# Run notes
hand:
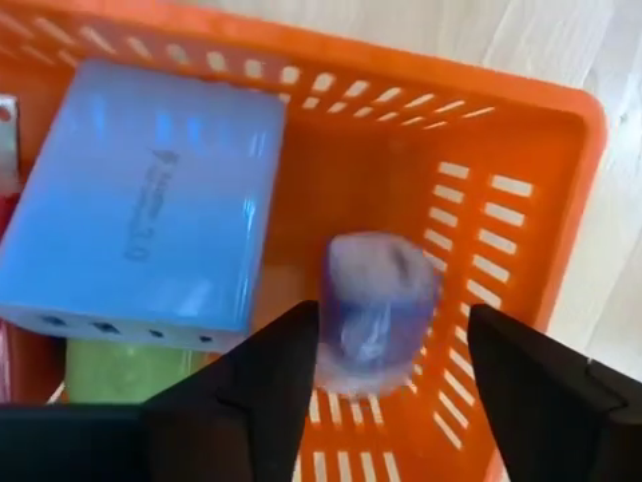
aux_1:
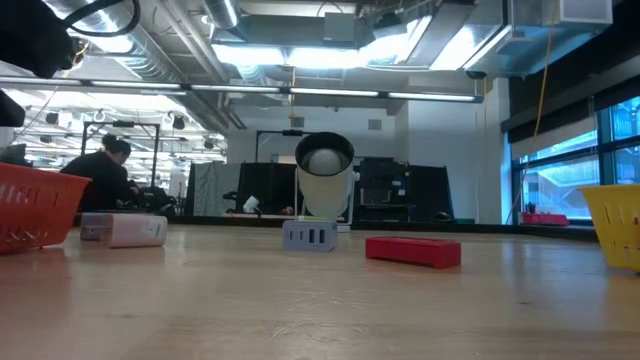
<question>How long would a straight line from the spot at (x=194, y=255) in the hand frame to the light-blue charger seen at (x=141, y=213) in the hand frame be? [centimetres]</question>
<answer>1.2 centimetres.</answer>
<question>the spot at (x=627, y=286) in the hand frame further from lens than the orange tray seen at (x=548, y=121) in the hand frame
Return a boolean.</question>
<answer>True</answer>
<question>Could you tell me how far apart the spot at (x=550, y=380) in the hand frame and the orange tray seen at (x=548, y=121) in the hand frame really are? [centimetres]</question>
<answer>5.0 centimetres.</answer>
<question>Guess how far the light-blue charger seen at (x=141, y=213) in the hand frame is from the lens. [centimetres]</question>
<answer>8.2 centimetres.</answer>
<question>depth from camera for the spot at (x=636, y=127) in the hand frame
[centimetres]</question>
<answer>14.4 centimetres.</answer>
